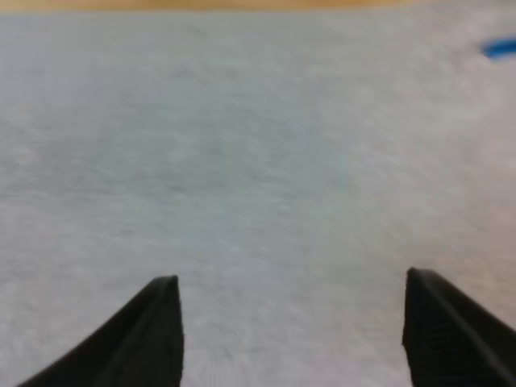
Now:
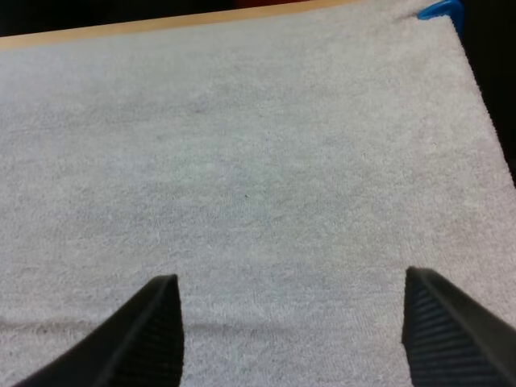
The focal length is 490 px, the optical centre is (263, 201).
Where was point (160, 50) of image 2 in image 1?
[129, 57]
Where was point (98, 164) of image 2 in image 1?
[48, 277]
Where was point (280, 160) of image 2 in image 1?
[284, 317]
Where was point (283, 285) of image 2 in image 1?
out of view
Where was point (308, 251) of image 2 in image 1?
out of view
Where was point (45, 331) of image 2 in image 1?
out of view
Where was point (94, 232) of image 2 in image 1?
out of view
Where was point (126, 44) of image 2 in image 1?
[82, 35]
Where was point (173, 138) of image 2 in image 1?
[146, 245]
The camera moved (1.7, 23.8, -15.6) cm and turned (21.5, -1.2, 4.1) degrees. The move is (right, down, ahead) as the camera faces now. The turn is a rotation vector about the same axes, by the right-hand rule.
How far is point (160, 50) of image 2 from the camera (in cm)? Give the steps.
Same point in image 1: (129, 57)
Lens distortion: small
With the camera's turn undone = (129, 57) rotated by (-21.5, 1.2, -4.1) degrees = (141, 254)
Disparity in y = 254 − 50 = 204 px
Pixels from centre = 254 − 201 = 53 px
Depth = (focal length × move down − pixels from centre × move ahead) / disparity = (490 × 23.8 − 53 × (-15.6)) / 204 = (11662 − (-826.8)) / 204 = 12488.8 / 204 = 61.2 cm
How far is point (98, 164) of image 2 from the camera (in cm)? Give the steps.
Same point in image 1: (48, 277)
Lens distortion: small
With the camera's turn undone = (48, 277) rotated by (-21.5, 1.2, -4.1) degrees = (43, 504)
Disparity in y = 504 − 164 = 340 px
Pixels from centre = 504 − 201 = 303 px
Depth = (focal length × move down − pixels from centre × move ahead) / disparity = (490 × 23.8 − 303 × (-15.6)) / 340 = (11662 − (-4726.8)) / 340 = 16388.8 / 340 = 48.2 cm
